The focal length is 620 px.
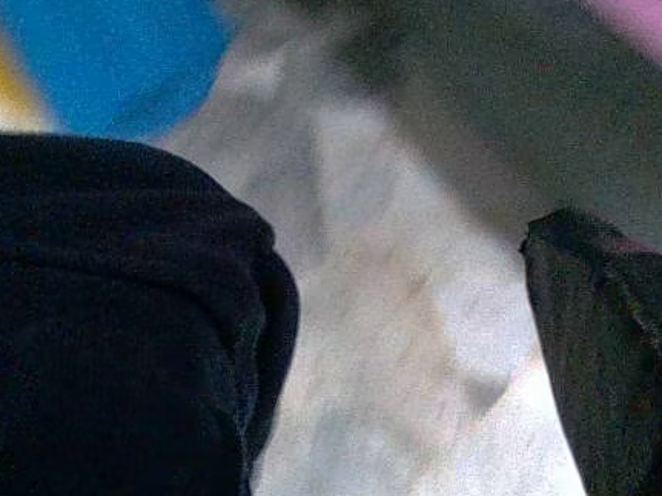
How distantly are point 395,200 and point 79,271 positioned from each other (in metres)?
0.844

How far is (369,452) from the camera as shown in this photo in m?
0.765

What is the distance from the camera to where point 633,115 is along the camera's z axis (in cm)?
50.9

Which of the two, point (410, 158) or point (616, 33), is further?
point (410, 158)

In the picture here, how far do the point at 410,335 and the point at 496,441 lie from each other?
167mm

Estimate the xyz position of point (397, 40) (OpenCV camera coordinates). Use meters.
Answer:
(0.100, -0.314, 0.921)

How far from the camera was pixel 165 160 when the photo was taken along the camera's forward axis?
0.159 m

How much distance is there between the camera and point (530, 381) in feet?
2.559

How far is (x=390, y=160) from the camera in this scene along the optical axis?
966 millimetres

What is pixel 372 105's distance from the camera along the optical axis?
40.58 inches

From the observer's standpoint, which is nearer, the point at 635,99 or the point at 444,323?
the point at 635,99

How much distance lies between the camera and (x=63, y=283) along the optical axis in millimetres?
97

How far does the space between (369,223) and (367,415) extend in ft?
0.914

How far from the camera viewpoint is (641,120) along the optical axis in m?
0.505

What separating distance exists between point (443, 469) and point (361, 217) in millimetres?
367

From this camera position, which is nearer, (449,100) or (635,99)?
(635,99)

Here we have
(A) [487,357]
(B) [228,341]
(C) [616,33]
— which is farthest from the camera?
(A) [487,357]

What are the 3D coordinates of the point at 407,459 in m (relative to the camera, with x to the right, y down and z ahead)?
(0.093, 0.254, 0.756)

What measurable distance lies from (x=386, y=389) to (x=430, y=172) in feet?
1.112

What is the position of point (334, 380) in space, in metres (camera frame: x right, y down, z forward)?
(0.004, 0.171, 0.815)

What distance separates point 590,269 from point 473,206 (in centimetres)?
84.8

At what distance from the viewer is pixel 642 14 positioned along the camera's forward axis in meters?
0.486

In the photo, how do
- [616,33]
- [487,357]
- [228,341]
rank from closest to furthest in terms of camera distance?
1. [228,341]
2. [616,33]
3. [487,357]
